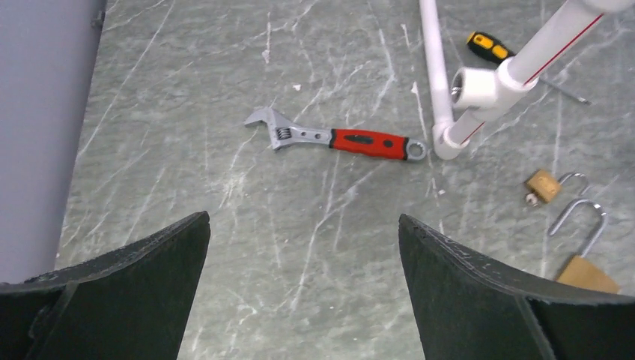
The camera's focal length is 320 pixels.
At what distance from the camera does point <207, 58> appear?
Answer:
Depth: 51.3 centimeters.
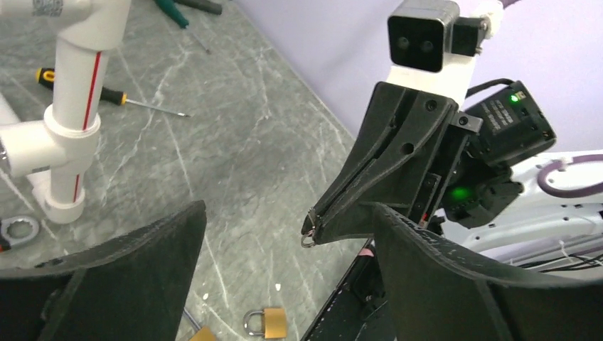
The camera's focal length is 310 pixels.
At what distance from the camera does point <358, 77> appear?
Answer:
Depth: 75.4 centimeters.
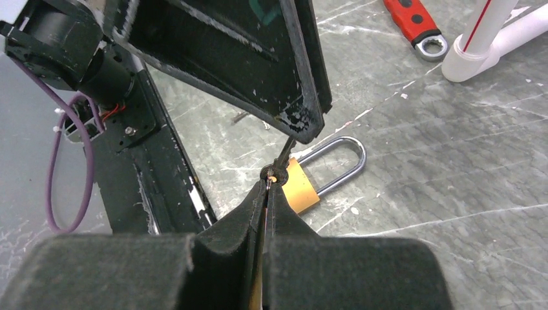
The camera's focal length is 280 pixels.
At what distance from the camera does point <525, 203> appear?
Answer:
Depth: 25.4 centimeters.
